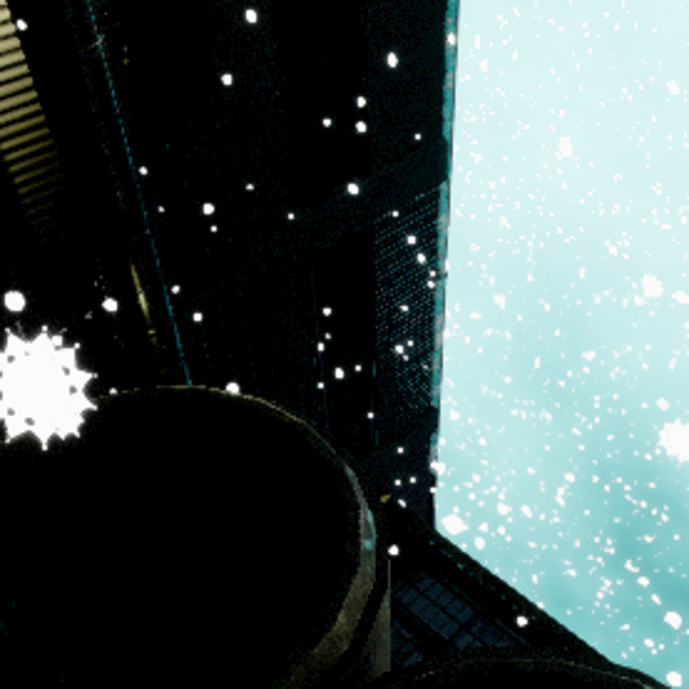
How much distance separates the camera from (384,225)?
60.4 ft

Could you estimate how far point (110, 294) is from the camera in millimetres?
12819

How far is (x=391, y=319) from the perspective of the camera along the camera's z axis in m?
20.2

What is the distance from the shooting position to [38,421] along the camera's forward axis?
1.18 meters

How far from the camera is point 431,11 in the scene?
54.7 feet

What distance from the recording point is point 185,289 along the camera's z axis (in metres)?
15.0

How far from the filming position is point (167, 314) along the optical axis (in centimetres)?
1327
